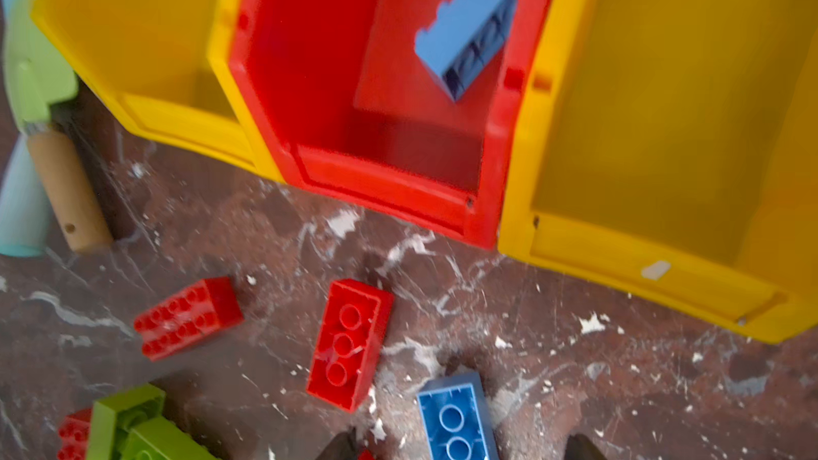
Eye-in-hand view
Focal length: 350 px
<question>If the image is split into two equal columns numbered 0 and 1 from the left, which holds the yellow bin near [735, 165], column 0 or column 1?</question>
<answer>Column 1</answer>
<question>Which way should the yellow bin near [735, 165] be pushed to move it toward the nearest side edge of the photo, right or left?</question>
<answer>Right</answer>
